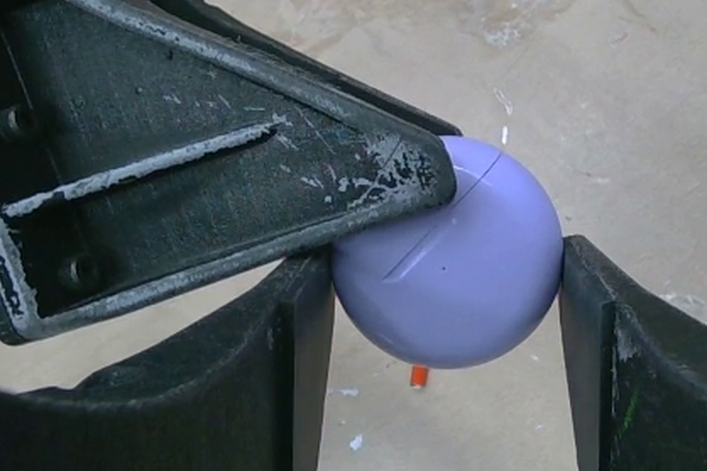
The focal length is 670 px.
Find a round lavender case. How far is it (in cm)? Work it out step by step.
Position in the image: (452, 283)
Edges: (376, 344), (540, 185)
Apparent size = √((540 − 376)² + (344 − 185)²) = 228 px
Real size ≈ 4.7 cm
Distance = focal length × real size ÷ apparent size = 670 × 4.7 ÷ 228 = 13.8 cm
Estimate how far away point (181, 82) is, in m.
0.12
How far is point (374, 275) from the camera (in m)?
0.13
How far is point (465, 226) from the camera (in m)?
0.13
